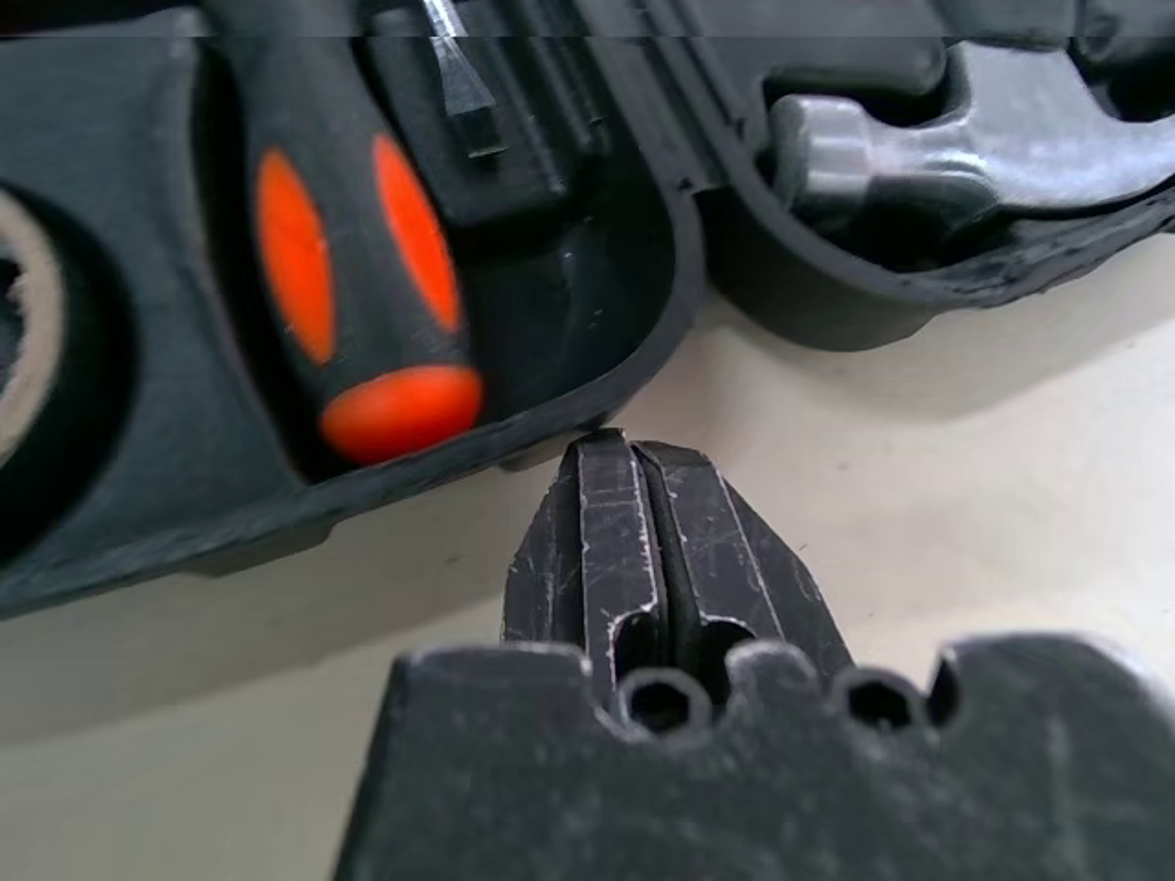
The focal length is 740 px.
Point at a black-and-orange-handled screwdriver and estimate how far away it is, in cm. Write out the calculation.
Pixel: (364, 298)
Opposite edges: (258, 241), (429, 199)
Span in the image = √((429 − 258)² + (241 − 199)²) = 176 px
Actual span ≈ 2.6 cm
Depth = focal length × actual span ÷ span in the image = 740 × 2.6 ÷ 176 = 10.9 cm
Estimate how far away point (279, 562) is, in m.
0.107
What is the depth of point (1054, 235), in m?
0.127
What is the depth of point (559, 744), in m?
0.047
